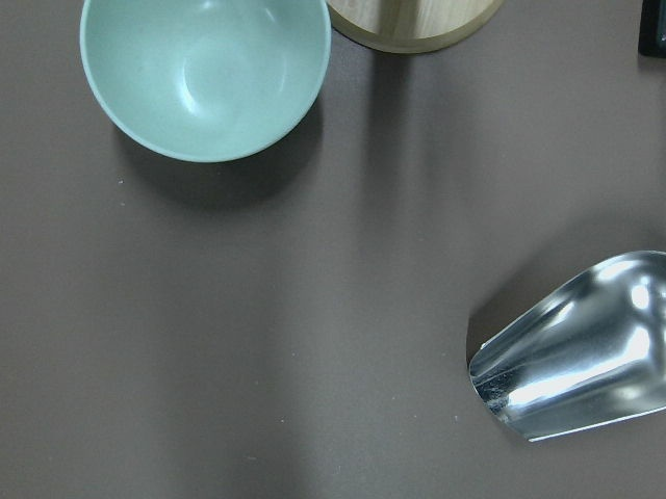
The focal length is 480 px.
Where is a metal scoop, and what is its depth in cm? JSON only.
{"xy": [577, 364], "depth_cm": 30.7}
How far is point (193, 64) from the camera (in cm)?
30.9
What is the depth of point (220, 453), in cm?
32.0
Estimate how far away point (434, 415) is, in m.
0.322
